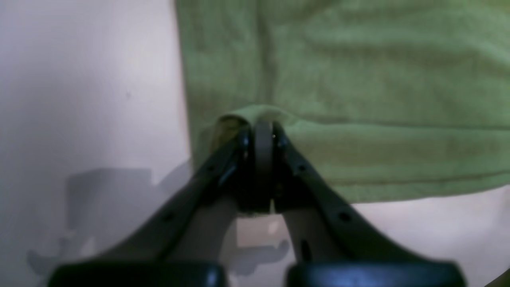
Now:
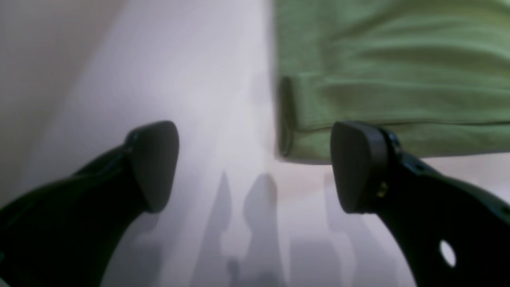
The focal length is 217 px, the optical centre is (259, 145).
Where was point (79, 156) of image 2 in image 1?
out of view
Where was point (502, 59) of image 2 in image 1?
[475, 55]
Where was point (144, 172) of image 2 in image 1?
on the gripper
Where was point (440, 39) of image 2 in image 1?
[408, 25]
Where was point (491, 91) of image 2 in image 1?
[455, 100]
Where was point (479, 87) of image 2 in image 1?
[442, 94]
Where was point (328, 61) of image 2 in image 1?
[256, 58]
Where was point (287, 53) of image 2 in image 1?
[195, 45]
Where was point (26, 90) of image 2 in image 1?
out of view
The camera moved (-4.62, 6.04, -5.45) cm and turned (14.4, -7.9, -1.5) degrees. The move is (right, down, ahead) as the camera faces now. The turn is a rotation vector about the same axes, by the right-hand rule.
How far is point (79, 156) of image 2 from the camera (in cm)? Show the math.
Same point in image 1: out of view, so can't triangulate
Depth by eye: about 19.1 cm
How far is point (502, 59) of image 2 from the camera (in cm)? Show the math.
Same point in image 1: (475, 55)
Lens distortion: too large to triangulate
Depth by eye: about 21.2 cm
